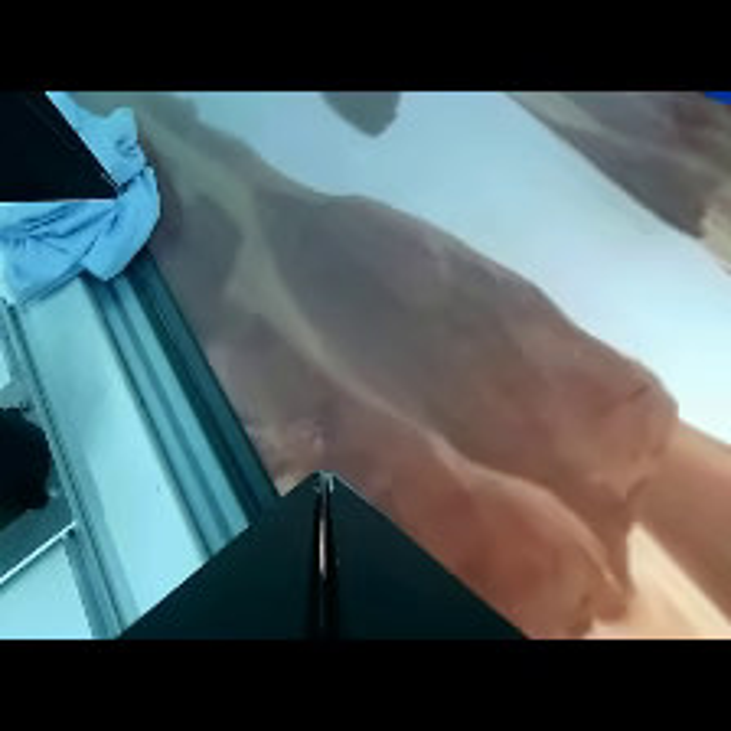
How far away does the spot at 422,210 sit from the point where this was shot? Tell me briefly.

623mm from the camera.

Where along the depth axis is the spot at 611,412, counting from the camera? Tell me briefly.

Close to 479mm.

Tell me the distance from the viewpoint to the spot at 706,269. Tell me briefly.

It's 499mm away.

